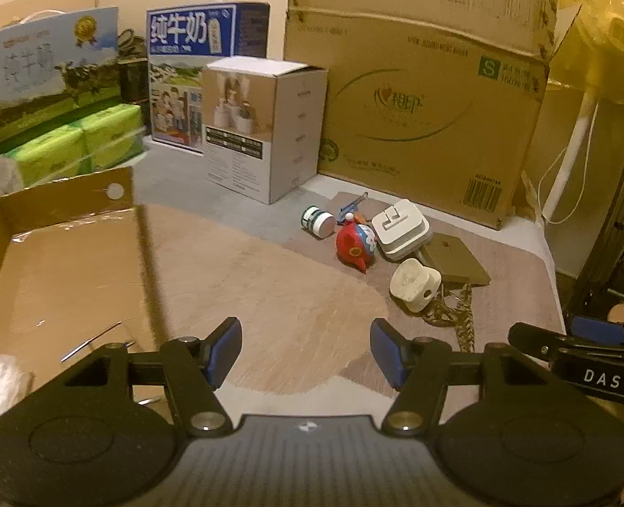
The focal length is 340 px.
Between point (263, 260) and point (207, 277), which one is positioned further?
point (263, 260)

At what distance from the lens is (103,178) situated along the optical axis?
0.371 m

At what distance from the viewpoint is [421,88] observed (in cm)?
40.8

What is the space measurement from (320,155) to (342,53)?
0.174 m

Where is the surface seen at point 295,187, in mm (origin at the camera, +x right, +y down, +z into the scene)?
(-25, -100, 501)

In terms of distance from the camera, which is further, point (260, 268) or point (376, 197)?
point (376, 197)

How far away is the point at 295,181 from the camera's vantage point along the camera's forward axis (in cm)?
49.5

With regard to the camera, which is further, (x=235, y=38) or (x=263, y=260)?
(x=235, y=38)

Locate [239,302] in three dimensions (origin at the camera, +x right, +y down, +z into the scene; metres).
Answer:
(-0.070, 0.047, 0.317)

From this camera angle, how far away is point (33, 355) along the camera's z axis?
219 millimetres

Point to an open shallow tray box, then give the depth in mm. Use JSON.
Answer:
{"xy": [59, 268], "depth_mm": 307}

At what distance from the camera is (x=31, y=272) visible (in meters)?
0.293

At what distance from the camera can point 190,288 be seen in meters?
0.321

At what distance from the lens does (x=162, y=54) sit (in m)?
0.486

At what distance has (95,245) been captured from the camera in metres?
0.347

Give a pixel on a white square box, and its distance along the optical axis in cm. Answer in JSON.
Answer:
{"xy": [400, 230], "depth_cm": 37.5}

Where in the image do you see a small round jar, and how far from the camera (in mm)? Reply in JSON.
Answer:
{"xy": [317, 221], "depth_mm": 397}

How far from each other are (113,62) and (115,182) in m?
0.282

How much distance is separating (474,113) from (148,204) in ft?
1.546

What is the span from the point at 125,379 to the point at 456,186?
49.3cm
